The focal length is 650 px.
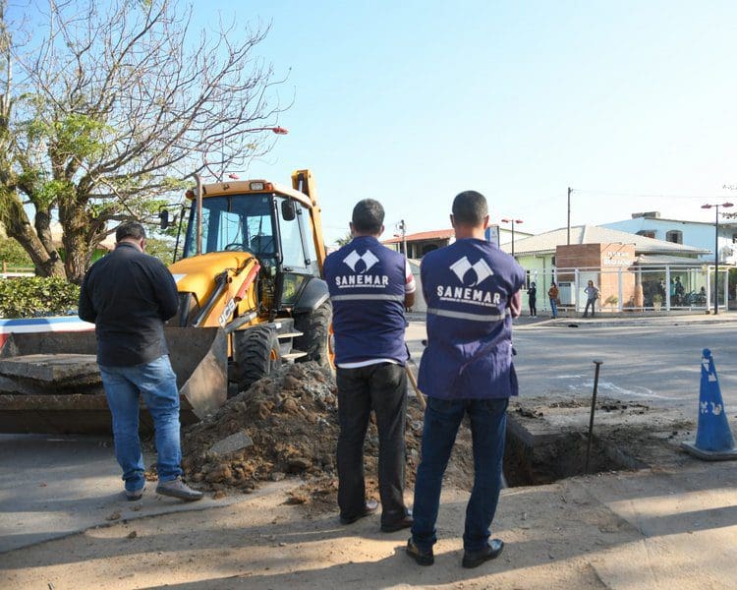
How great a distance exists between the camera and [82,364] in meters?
5.96

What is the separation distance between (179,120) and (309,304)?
830 centimetres

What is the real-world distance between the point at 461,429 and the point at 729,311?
31.6 metres

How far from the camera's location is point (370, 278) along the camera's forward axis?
3.91 m

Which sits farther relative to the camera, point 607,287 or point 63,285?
point 607,287

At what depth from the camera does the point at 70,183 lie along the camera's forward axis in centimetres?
1402

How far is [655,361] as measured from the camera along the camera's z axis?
40.7 feet

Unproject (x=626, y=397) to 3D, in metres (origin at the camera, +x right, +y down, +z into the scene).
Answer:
(3.39, 1.35, 8.58)

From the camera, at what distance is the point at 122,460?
4652mm

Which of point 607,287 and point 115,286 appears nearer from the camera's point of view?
point 115,286

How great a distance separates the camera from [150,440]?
6.23 m

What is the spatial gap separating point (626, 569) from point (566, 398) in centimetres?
505

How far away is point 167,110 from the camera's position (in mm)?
14703

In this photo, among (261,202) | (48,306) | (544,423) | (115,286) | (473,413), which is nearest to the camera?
(473,413)

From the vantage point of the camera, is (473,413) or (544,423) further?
(544,423)

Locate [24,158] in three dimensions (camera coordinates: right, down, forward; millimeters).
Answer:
(-7356, -2907, 13945)

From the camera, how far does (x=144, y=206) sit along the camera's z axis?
15.2 metres

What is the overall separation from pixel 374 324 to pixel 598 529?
1.78 meters

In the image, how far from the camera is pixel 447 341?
11.2 feet

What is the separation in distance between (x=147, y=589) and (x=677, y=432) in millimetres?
4857

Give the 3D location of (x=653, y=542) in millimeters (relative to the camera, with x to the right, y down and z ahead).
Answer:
(1599, 1385, 3658)

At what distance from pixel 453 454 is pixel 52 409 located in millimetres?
3396

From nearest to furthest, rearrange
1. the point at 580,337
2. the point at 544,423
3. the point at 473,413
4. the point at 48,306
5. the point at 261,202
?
the point at 473,413 < the point at 544,423 < the point at 261,202 < the point at 48,306 < the point at 580,337
